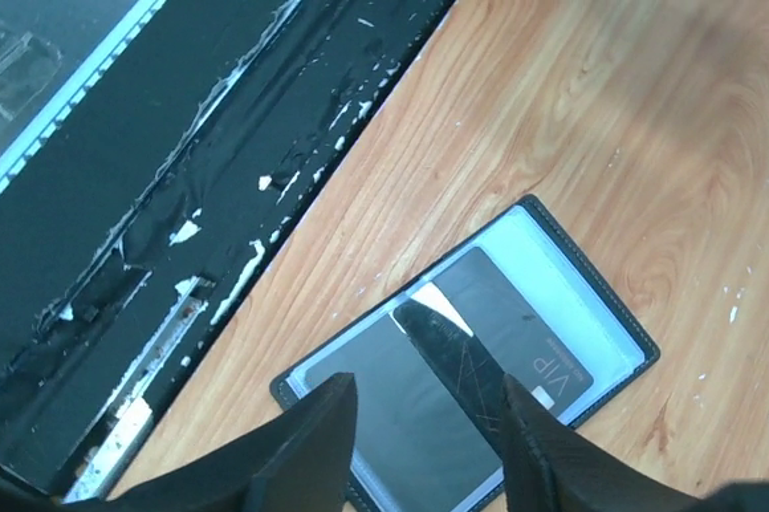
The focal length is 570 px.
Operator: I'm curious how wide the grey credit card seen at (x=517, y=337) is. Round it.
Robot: 3 centimeters
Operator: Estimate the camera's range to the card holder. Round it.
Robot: 27 centimeters
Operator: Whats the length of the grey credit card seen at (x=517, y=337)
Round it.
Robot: 8 centimeters
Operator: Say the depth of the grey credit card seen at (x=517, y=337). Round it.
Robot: 27 centimeters
